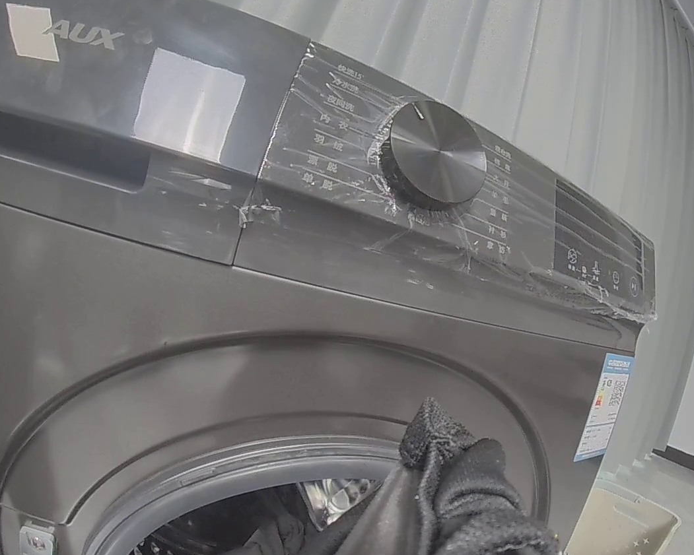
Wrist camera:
What's the spatial distance between the surface at x=639, y=100 and the surface at x=568, y=77, in mm? No need to be exact.
567 mm

Does the surface at x=568, y=77 sit beyond the 1400 mm mark from the camera? True or false?
false

Determine whether the surface at x=639, y=100 or the surface at x=409, y=272 is closer to the camera.
the surface at x=409, y=272

depth check: the surface at x=261, y=371 beyond the surface at x=191, y=270? True or false?
true

If I'm looking through this camera, how far away is the surface at x=689, y=291, in mm? No need to be exact.
1345 mm

how far away is the surface at x=248, y=150 from the camera in this shot
(Unit: mm) No need to be exact.
146 mm

Measure the surface at x=261, y=371 to the surface at x=191, y=270, straight line. (Unit: mm) No need to be exact.
62 mm

